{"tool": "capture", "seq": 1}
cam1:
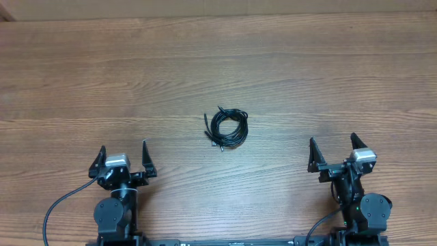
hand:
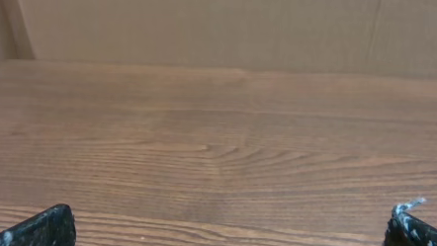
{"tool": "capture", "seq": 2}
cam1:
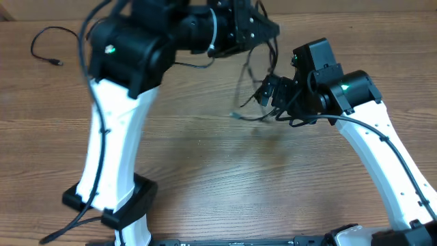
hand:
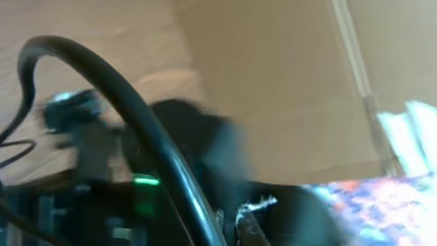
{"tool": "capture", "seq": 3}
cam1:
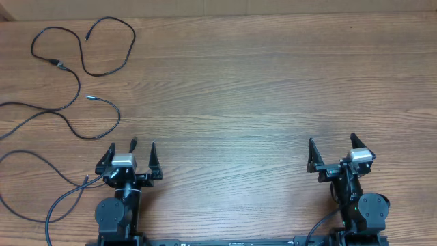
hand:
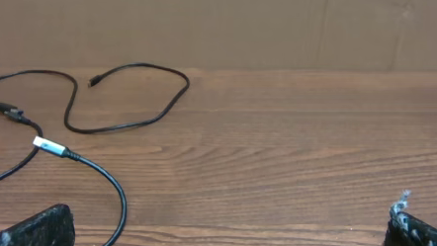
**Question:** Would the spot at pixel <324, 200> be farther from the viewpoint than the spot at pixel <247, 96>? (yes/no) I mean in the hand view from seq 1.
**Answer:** no

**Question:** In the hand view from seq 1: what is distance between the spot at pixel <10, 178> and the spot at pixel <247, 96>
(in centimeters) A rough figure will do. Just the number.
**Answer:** 33

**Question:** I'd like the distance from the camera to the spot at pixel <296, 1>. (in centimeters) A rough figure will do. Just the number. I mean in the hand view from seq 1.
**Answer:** 55

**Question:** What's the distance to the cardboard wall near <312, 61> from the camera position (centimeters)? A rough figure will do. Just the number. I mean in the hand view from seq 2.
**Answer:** 80

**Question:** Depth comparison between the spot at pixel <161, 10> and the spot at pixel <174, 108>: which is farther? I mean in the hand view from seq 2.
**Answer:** spot at pixel <161, 10>

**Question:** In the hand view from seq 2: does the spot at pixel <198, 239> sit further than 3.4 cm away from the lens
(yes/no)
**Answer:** yes

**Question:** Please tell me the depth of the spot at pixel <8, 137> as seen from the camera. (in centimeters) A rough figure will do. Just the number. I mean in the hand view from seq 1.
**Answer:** 44

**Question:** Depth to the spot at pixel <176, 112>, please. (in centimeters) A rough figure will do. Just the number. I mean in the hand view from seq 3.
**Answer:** 48

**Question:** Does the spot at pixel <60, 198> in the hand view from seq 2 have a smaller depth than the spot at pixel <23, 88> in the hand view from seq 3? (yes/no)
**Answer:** yes

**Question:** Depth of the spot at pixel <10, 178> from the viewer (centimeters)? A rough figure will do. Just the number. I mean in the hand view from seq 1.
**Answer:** 37

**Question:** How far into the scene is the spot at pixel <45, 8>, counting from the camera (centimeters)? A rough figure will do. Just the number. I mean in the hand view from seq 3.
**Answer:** 58

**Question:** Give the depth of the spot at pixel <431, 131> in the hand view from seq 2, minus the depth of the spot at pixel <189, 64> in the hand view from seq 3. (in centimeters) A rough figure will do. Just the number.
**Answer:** 10

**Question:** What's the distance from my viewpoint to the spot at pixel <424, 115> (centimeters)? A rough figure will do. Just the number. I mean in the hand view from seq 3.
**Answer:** 46

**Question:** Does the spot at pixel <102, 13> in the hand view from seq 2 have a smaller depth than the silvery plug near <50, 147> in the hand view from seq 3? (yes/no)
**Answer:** no

